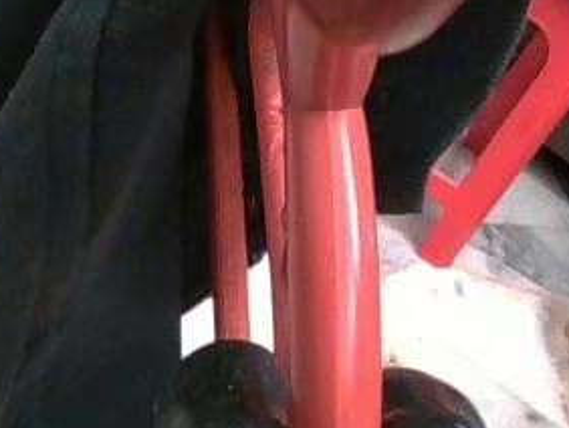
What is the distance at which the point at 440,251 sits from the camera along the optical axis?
1.24m

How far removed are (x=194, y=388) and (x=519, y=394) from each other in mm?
1152

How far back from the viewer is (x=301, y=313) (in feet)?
0.25

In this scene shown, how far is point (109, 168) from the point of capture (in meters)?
0.10

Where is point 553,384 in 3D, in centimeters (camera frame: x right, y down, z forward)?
(39.5, 25.3, 120.7)

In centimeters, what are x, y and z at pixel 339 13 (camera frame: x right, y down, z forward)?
(0.4, -1.6, 6.9)

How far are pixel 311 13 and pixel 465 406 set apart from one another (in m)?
0.04

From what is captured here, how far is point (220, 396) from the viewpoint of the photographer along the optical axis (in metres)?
0.08

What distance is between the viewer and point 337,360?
75mm

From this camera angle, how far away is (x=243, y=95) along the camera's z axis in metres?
0.12

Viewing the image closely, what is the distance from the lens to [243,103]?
0.12m

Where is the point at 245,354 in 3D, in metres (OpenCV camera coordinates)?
(-0.004, 0.015, 0.086)

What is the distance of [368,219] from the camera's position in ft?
0.26

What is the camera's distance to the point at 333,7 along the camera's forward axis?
0.226 feet
